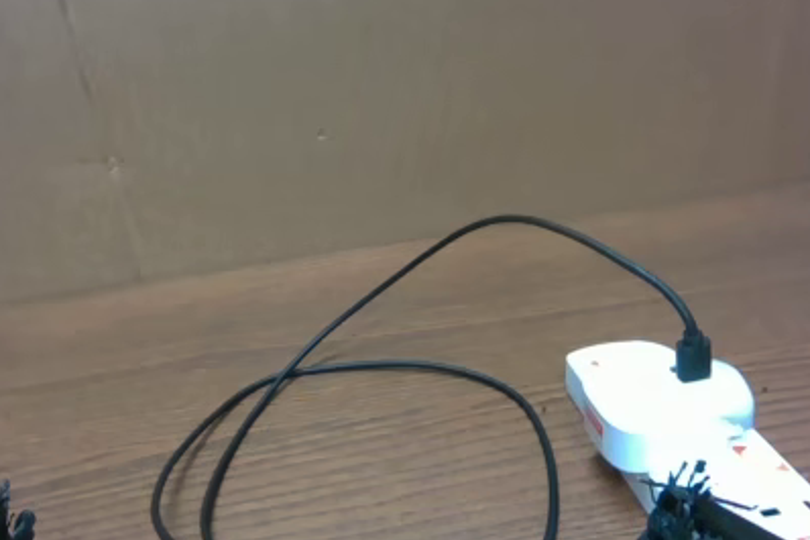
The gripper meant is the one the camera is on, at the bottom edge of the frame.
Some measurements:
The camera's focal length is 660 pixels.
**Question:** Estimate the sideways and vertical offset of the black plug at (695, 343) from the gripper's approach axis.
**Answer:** right 16.5 cm, then down 8.1 cm

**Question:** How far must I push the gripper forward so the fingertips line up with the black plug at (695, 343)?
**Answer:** about 19.0 cm

